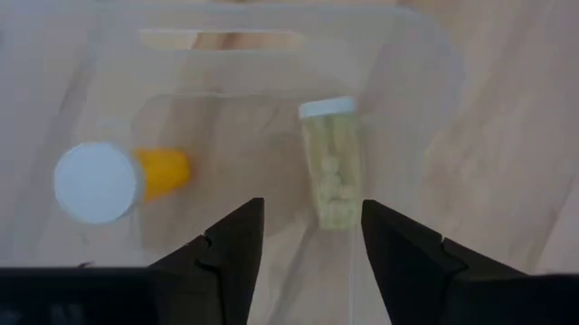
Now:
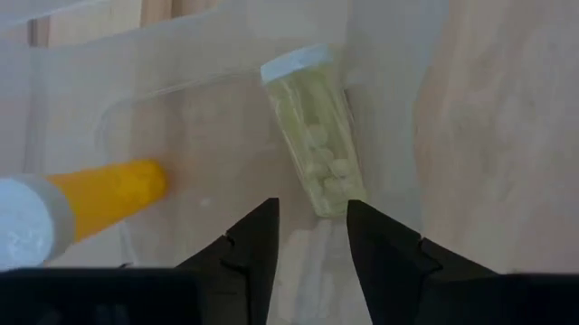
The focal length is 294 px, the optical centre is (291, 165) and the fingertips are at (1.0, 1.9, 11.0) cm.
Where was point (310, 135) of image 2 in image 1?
[328, 164]
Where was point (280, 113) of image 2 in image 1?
[309, 143]
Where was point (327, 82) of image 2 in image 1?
[350, 127]
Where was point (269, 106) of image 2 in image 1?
[299, 132]
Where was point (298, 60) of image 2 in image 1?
[330, 106]
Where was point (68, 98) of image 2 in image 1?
[115, 81]
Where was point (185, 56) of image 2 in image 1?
[231, 72]
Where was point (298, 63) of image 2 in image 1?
[329, 109]
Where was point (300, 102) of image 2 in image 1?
[326, 138]
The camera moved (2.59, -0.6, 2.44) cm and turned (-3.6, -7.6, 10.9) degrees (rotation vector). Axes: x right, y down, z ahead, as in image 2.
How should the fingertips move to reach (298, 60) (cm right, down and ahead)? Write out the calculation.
Same point in image 1: (330, 106)
Lens distortion: small
Without the rotation = (330, 106) rotated by (3.6, 7.6, -10.9) degrees = (357, 74)
Parallax in x = 357 − 298 = 59 px
Pixels from centre = 357 − 291 = 66 px
Depth = (focal length × move right − pixels from centre × move ahead) ÷ parallax = (294 × 2.59 − 66 × 2.44) ÷ 59 = (761.46 − 161.04) ÷ 59 = 600.42 ÷ 59 = 10.2 cm
Right of the camera = (x − centre x) × depth ÷ focal length = (298 − 291) × 10.2 ÷ 294 = 0.2 cm
Down from the camera = (y − centre y) × depth ÷ focal length = (60 − 165) × 10.2 ÷ 294 = -3.6 cm
From the fingertips = (right, down, depth) − fingertips = (0.2, -3.6, 10.2) − (1.0, 1.9, 11.0) = (-0.8, -5.5, -0.8) cm
If I closed now, would that point be between the fingertips? no
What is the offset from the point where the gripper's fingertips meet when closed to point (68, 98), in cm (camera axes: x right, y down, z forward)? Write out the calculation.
Same point in image 1: (115, 81)
Lens distortion: small
Without the rotation = (115, 81) rotated by (3.6, 7.6, -10.9) degrees = (149, 97)
Parallax in x = 149 − 68 = 81 px
Pixels from centre = 149 − 291 = -142 px
Depth = (focal length × move right − pixels from centre × move ahead) ÷ parallax = (294 × 2.59 − (-142) × 2.44) ÷ 81 = (761.46 − (-346.48)) ÷ 81 = 1107.94 ÷ 81 = 13.7 cm
Right of the camera ≈ -10.6 cm
Down from the camera ≈ -3.2 cm
From the fingertips = (right, down, depth) − fingertips = (-10.6, -3.2, 13.7) − (1.0, 1.9, 11.0) = (-11.6, -5.1, 2.7) cm
If I closed now, would that point be between the fingertips? no
